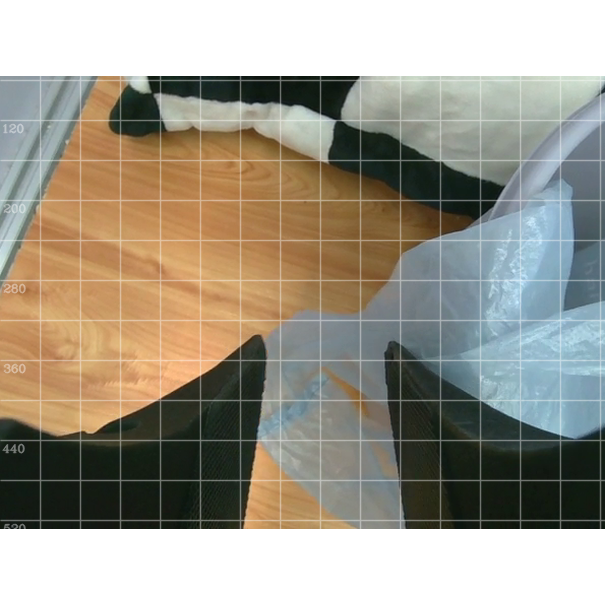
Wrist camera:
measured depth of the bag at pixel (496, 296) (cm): 12.0
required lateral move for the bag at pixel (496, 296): right
